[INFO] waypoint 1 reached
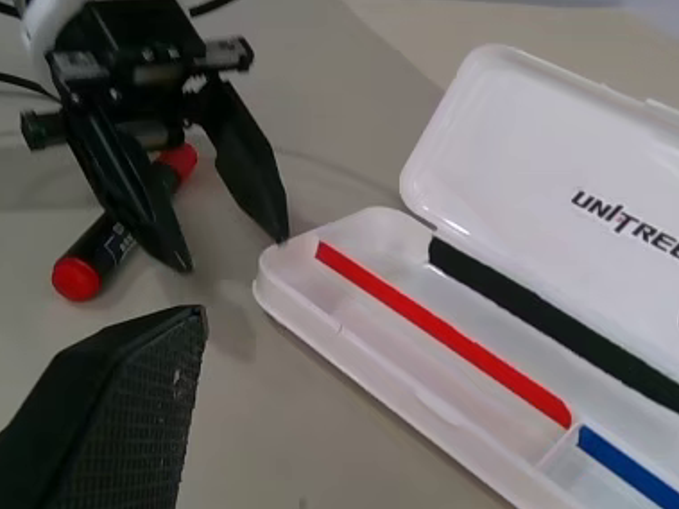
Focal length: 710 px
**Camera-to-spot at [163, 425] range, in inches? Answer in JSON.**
{"estimate_in": 3.4}

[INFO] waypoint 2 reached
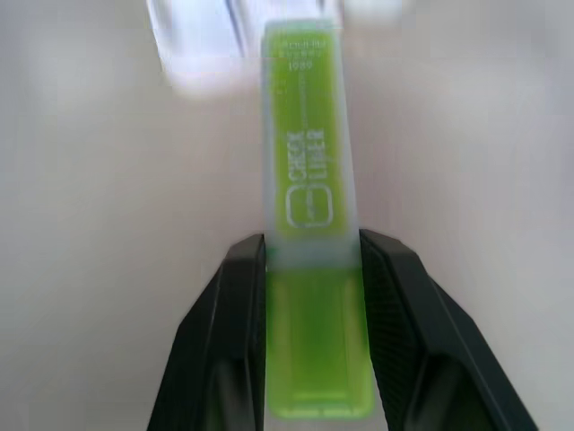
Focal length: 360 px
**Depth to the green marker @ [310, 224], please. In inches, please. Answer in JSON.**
{"estimate_in": 3.4}

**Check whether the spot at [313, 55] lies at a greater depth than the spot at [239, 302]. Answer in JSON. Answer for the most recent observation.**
{"estimate": true}

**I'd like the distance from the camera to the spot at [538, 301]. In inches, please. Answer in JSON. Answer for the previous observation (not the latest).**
{"estimate_in": 12.1}

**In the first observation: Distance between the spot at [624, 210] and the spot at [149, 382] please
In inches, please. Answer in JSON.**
{"estimate_in": 10.0}

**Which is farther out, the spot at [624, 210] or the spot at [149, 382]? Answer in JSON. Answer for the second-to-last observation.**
{"estimate": "spot at [624, 210]"}

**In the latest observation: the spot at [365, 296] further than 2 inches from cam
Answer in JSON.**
{"estimate": true}

